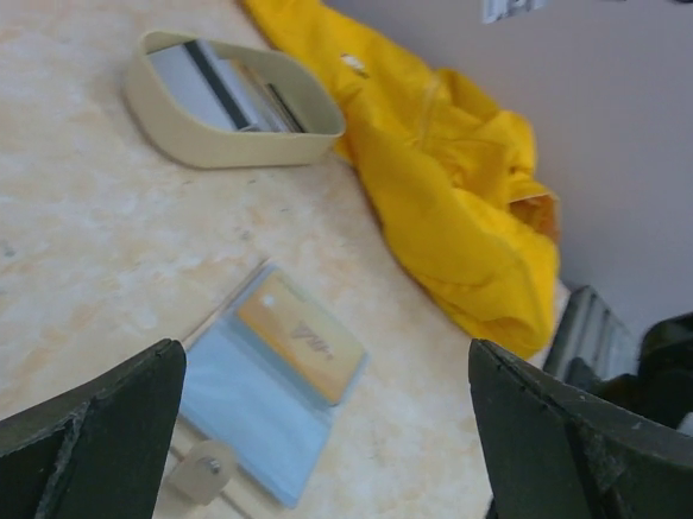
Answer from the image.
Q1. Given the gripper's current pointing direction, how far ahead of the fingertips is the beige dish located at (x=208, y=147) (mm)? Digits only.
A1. 224

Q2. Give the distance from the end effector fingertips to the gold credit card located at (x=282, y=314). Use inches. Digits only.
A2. 7

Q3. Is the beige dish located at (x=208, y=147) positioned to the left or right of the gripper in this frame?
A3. left

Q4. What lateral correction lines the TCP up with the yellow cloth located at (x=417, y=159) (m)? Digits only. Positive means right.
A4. +0.08

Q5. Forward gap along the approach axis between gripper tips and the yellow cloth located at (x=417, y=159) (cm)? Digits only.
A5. 30

